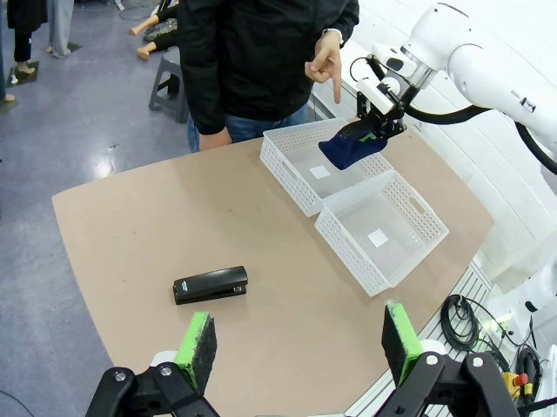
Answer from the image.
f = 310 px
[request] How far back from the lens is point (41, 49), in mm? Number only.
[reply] 2023
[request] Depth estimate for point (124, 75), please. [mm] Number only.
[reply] 2132
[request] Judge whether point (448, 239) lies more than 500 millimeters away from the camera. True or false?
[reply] True
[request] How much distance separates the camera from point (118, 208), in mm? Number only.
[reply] 520
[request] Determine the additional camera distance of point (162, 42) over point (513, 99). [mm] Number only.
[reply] 1901
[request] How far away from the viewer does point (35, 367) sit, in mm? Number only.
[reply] 884
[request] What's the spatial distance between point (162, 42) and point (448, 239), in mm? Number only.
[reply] 2707
